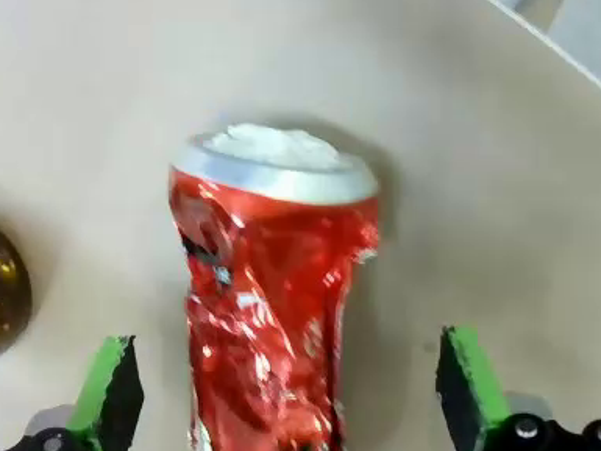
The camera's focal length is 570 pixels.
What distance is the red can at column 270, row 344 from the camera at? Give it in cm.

13.6 cm

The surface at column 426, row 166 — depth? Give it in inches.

6.5 in

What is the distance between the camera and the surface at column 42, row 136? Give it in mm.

176 mm

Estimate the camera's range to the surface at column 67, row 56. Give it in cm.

16.9 cm

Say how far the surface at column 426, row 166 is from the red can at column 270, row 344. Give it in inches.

2.8 in

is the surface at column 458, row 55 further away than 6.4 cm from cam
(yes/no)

yes

